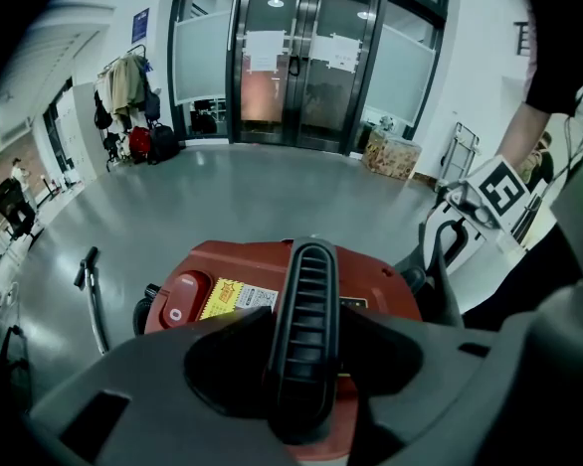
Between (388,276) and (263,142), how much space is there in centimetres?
235.9

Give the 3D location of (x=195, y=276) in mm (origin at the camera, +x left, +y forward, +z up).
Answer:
(87, 122, -40)

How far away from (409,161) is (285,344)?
2248 mm

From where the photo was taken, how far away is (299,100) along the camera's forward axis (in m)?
1.543

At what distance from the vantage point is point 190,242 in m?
0.697

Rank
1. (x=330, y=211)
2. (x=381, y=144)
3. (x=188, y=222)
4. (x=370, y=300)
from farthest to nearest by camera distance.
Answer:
1. (x=381, y=144)
2. (x=330, y=211)
3. (x=188, y=222)
4. (x=370, y=300)

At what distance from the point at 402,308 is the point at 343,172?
5.430 ft

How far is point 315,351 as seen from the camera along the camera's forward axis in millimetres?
76

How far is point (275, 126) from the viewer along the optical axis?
1808mm

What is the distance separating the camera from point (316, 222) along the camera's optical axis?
2.920 feet

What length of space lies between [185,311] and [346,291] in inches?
5.19

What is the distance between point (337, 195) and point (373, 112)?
156.9 cm

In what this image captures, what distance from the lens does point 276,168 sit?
1.388 m

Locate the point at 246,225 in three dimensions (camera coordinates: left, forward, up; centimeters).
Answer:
(25.1, 81.9, 4.4)

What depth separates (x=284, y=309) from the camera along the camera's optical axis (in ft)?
0.259

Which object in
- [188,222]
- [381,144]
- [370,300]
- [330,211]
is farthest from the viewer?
[381,144]

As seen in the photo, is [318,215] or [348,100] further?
[348,100]

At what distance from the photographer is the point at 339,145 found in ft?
6.272

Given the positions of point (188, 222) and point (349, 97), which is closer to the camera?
point (188, 222)

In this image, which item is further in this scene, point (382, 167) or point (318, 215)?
point (382, 167)

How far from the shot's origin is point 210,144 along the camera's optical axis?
1.899 m

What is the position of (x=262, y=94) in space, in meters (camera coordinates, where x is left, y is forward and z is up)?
(0.409, 1.512, 1.777)

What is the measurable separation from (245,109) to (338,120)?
1274 millimetres
